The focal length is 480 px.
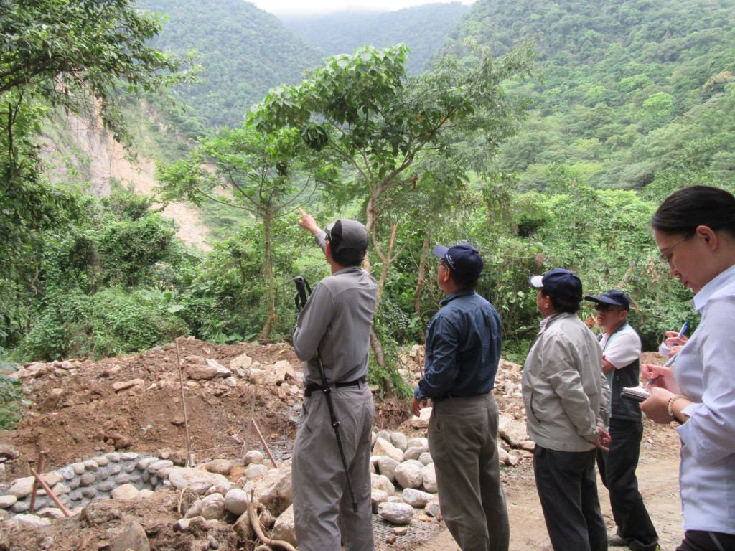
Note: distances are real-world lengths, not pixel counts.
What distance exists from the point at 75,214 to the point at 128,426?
2623 mm

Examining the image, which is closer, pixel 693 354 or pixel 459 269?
pixel 693 354

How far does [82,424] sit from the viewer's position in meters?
5.60

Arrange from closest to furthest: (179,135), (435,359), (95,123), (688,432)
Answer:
(688,432), (435,359), (95,123), (179,135)

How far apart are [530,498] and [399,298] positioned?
6.42m

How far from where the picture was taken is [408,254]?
1040 centimetres

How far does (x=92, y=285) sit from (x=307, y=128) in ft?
35.8

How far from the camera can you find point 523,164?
84.3ft

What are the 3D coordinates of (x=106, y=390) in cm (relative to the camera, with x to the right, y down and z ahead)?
(-350, 155, 646)

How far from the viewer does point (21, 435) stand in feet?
17.4

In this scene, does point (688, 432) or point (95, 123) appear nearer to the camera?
point (688, 432)

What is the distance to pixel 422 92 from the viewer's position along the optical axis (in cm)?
582

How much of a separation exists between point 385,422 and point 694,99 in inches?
1174

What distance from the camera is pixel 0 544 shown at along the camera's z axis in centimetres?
266

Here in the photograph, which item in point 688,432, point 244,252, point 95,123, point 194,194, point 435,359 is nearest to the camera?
point 688,432

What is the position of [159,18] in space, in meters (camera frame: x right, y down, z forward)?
(-2.42, -3.00, 5.61)

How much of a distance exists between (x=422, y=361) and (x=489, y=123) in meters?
4.13

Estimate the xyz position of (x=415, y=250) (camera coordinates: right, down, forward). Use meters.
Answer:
(1.04, -0.54, 10.29)

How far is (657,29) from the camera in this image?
135 feet

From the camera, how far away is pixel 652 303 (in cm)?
941

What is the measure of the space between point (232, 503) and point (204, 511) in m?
0.19

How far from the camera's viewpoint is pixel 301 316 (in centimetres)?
236

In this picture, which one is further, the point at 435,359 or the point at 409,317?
the point at 409,317
